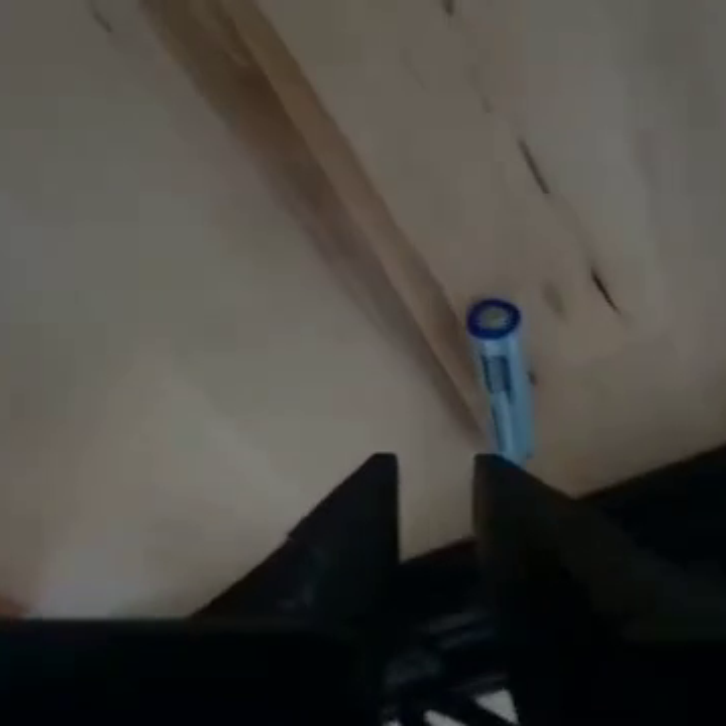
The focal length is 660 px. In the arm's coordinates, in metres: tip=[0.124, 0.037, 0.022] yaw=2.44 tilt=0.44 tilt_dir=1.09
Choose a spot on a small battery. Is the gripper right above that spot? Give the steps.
Small battery: at (493, 313)
Where the gripper would land: (408, 341)
Error right in the picture: about 0.016 m
Error up in the picture: about 0.007 m
Picture right, in the arm's axes = (cos(yaw), sin(yaw)) = (cos(2.44), sin(2.44)) = (-0.764, 0.645)
Picture up, in the arm's axes = (-sin(yaw), cos(yaw)) = (-0.645, -0.764)
Move = error right * picture right + error up * picture up = 0.016 * (-0.764, 0.645) + 0.007 * (-0.645, -0.764) = (-0.017, 0.005) m
Target = tip + move = (0.124, 0.037) + (-0.017, 0.005) = (0.107, 0.042) m
Distance to move = sqrt((-0.017)^2 + 0.005^2) = 0.018 m
Lined up (within 0.02 m)? 0.018 < 0.02, so yes
